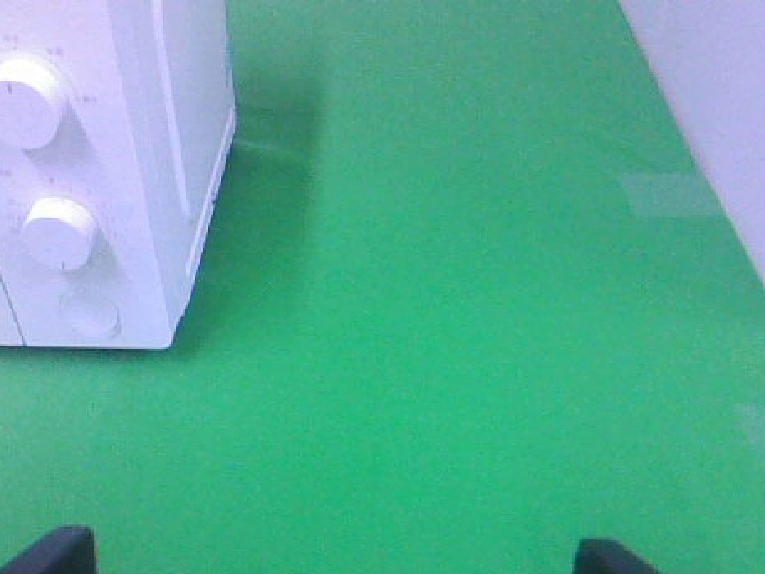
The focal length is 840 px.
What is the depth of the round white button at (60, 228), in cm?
44.5
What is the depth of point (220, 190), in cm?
65.0
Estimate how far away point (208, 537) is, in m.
0.436
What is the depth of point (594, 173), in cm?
66.7
